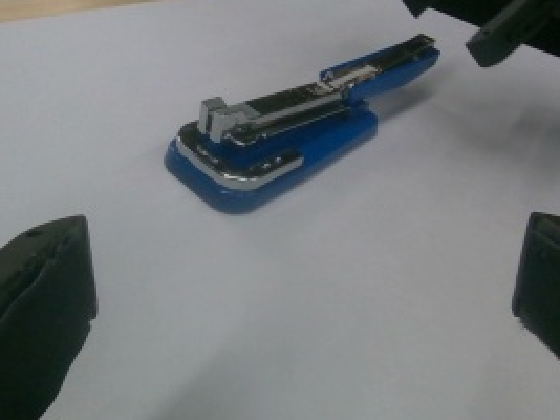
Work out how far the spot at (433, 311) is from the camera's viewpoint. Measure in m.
0.196

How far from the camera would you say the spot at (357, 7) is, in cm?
48.7

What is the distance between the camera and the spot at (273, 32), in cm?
38.6

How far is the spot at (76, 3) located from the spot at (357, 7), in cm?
28.2

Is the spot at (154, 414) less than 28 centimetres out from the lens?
Yep

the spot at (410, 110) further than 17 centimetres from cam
Yep

